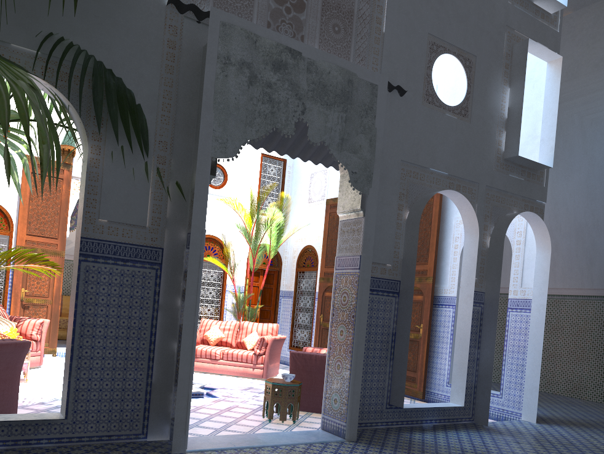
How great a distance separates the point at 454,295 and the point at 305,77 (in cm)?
328

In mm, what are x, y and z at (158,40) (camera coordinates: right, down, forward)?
(-798, -1025, 3204)

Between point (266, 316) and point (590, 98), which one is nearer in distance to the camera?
point (590, 98)

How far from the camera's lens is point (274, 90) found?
10.7 ft

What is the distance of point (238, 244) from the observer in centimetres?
845

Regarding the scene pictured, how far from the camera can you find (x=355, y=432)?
11.1 feet

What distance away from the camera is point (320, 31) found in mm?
3813

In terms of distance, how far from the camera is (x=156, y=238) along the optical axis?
3.09 metres

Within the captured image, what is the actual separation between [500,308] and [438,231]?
2663 millimetres

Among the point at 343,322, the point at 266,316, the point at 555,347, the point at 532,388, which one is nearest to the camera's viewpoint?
the point at 343,322

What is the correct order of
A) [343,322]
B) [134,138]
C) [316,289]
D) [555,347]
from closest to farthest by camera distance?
[134,138], [343,322], [555,347], [316,289]

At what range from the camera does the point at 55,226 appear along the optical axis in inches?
276

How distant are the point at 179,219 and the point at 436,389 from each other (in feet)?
12.4

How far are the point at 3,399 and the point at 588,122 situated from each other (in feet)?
24.2

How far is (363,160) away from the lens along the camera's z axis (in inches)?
140

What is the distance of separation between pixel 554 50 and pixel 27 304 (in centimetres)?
647

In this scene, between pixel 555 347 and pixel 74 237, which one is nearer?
pixel 555 347

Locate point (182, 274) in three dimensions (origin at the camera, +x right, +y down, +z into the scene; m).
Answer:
(-0.70, 0.28, 3.16)

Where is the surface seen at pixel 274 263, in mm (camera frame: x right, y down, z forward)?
(-446, 604, 8788)

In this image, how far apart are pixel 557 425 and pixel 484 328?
115cm

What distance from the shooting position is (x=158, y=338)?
9.99ft

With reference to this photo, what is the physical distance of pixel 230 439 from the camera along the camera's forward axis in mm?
3089

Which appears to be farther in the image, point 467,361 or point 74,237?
point 74,237
